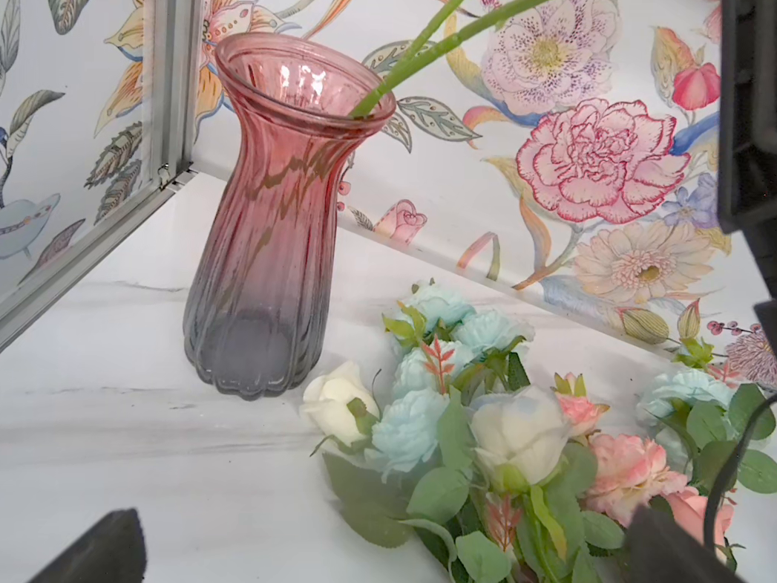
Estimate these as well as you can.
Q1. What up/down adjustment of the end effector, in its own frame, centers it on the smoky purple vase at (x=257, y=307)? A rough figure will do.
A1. Down 84 mm.

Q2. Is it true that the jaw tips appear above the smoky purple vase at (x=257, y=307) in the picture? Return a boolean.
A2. False.

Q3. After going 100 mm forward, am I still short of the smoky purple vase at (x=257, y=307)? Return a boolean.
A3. True

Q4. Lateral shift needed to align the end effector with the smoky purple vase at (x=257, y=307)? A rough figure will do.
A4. Left 83 mm.

